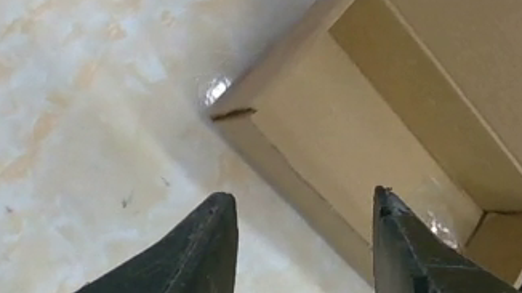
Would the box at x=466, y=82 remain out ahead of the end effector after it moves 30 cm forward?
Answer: no
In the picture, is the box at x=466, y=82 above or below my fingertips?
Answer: above
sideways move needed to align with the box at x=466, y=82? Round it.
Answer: right: 9 cm
